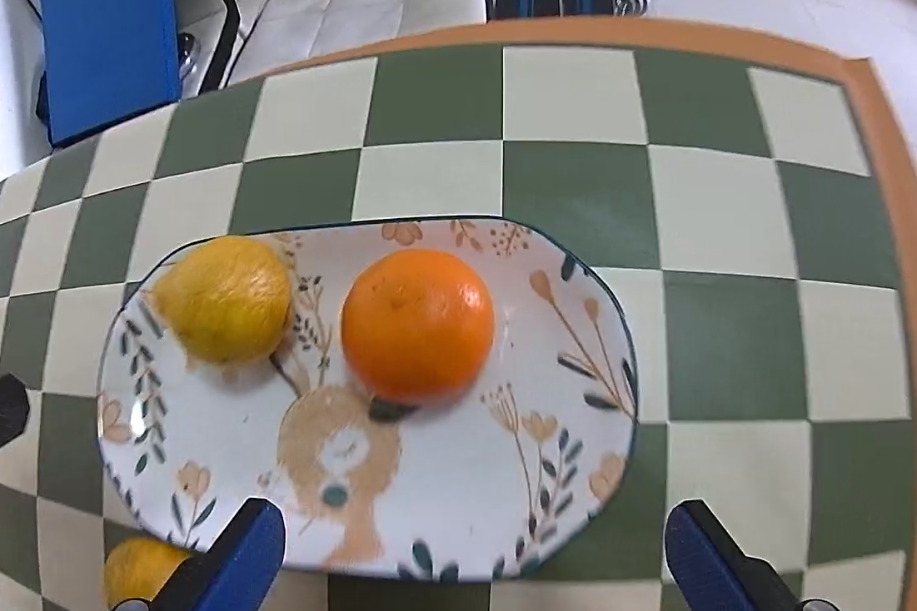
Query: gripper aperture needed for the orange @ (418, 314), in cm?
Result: 6 centimetres.
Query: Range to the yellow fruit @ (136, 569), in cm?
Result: 19 centimetres.
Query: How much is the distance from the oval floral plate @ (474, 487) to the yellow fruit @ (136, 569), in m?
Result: 0.17 metres.
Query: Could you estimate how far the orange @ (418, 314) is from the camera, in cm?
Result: 19 centimetres.
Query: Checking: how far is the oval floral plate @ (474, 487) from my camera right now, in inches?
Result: 9 inches.
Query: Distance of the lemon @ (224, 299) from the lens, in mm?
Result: 193 millimetres.
